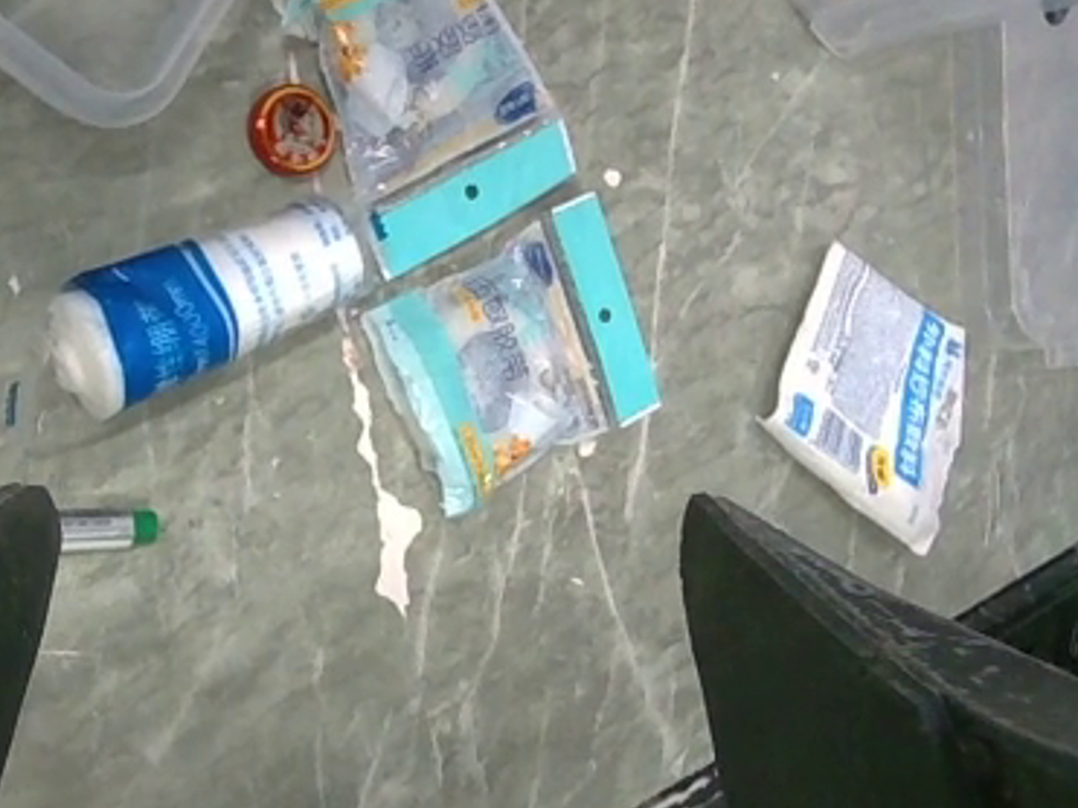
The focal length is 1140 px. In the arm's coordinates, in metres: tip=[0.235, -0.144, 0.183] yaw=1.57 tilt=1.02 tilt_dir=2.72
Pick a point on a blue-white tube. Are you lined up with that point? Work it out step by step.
Blue-white tube: at (143, 324)
Where the gripper would land if it went straight down: (53, 460)
Gap right in the picture ≈ 0.013 m
Gap up in the picture ≈ 0.035 m
Picture right, in the arm's axes = (cos(yaw), sin(yaw)) = (cos(1.57), sin(1.57)) = (0.001, 1.000)
Picture up, in the arm's axes = (-sin(yaw), cos(yaw)) = (-1.000, 0.001)
Move = gap right × picture right + gap up × picture up = 0.013 × (0.001, 1.000) + 0.035 × (-1.000, 0.001) = (-0.035, 0.013) m
New position = tip + move = (0.235, -0.144) + (-0.035, 0.013) = (0.200, -0.131) m
Length of the move = √((-0.035)² + 0.013²) = 0.037 m
Lined up (within 0.02 m)? 0.037 ≥ 0.02, so no
